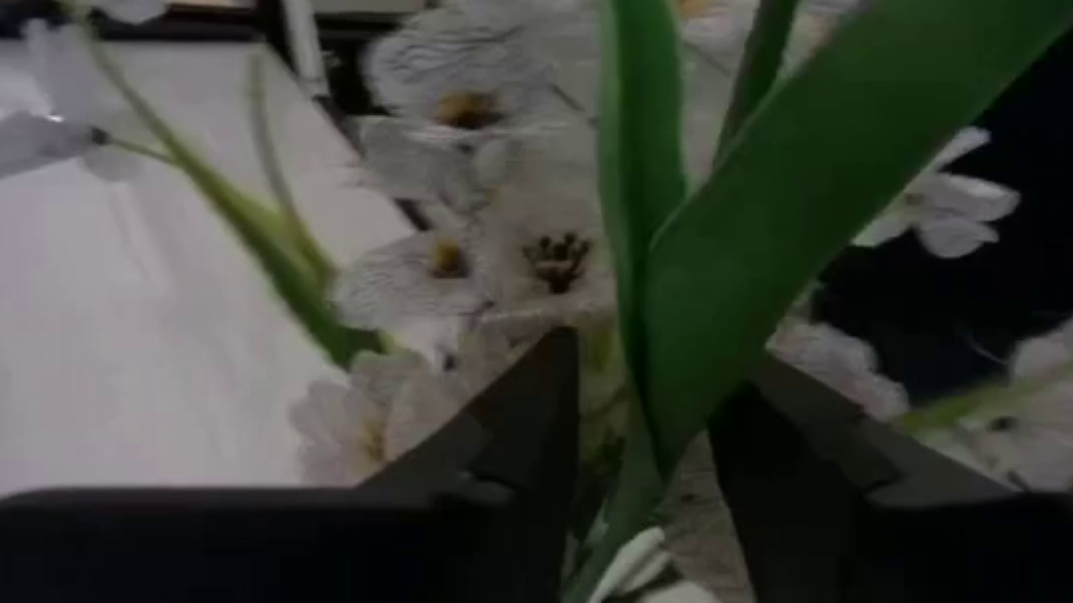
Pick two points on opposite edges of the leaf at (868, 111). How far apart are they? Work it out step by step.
Real span ≈ 1.8 cm
Edges: (812, 58), (924, 164)
Span in the image = √((924 − 812)² + (164 − 58)²) = 154 px
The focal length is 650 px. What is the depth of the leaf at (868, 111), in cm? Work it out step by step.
Depth = focal length × real span / span in the image = 650 × 1.8 / 154 = 7.6 cm
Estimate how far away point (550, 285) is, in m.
0.11
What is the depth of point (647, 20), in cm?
9.5
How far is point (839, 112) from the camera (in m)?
0.07
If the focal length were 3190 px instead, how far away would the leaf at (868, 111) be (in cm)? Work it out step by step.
Depth = focal length × real span / span in the image = 3190 × 1.8 / 154 = 37.3 cm
